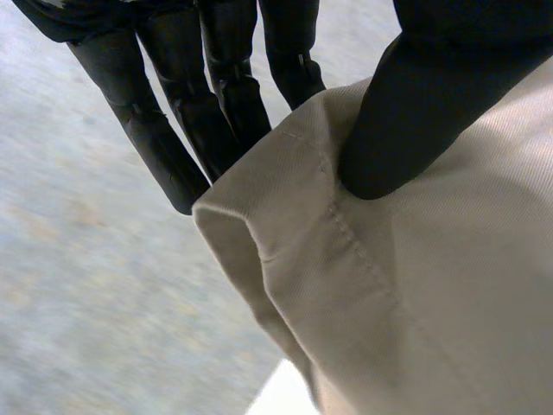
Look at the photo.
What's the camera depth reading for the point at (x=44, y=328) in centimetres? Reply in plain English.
Maybe 49.3 cm.
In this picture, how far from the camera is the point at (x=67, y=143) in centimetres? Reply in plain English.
It's about 50.3 cm away.
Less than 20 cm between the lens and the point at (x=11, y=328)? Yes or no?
No
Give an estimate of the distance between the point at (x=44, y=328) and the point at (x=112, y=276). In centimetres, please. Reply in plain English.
Approximately 11.7 cm.
